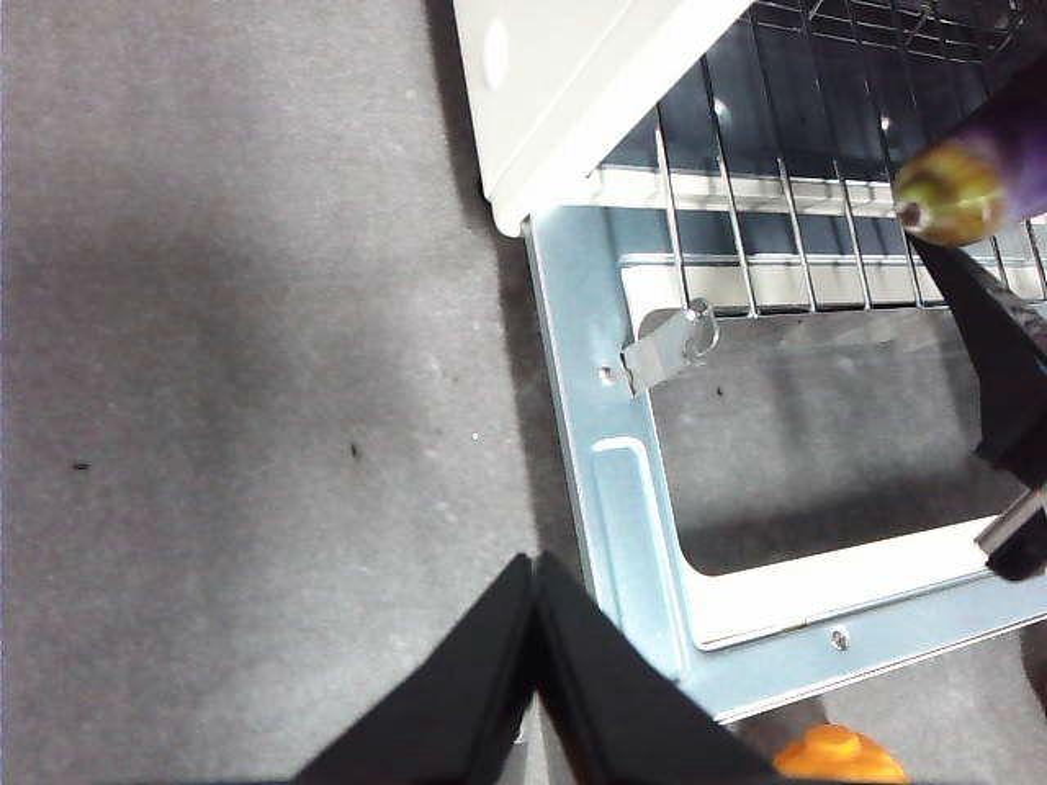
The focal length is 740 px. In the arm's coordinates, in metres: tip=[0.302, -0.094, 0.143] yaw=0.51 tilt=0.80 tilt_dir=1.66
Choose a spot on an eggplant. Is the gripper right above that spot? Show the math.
Eggplant: pixel (979, 180)
Going straight down, the gripper lands at: (390, 619)
Gap right in the image ≈ 0.143 m
Gap up in the image ≈ 0.120 m
Image right, in the arm's axes = (cos(yaw), sin(yaw)) = (cos(0.51), sin(0.51)) = (0.873, 0.488)
Image up, in the arm's axes = (-sin(yaw), cos(yaw)) = (-0.488, 0.873)
Move = gap right * image right + gap up * image up = 0.143 * (0.873, 0.488) + 0.120 * (-0.488, 0.873) = (0.066, 0.175) m
Target = tip + move = (0.302, -0.094) + (0.066, 0.175) = (0.368, 0.081) m
Distance to move = sqrt(0.066^2 + 0.175^2) = 0.187 m
Lined up (within 0.02 m)? 0.187 >= 0.02, so no
